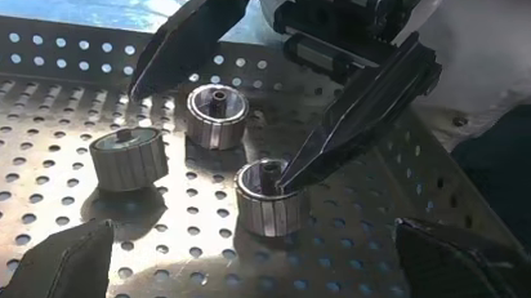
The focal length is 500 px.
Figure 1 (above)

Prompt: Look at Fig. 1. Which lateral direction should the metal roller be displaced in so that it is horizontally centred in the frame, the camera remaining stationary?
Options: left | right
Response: right

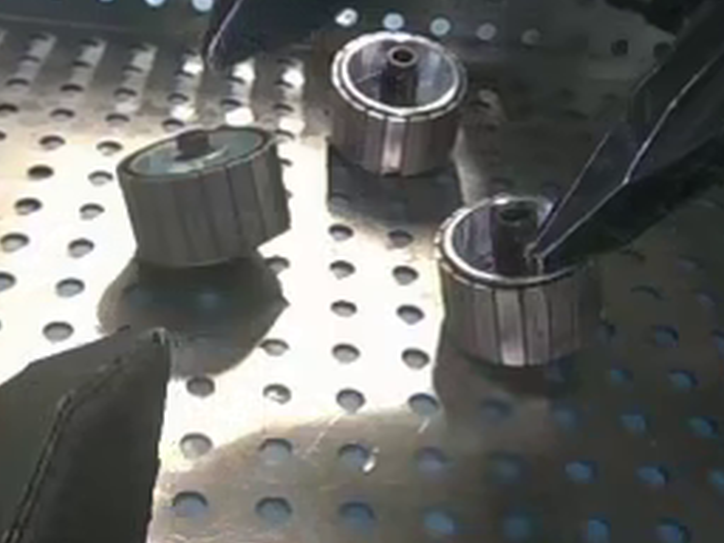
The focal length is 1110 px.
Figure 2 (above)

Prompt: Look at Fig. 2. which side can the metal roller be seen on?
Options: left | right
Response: left

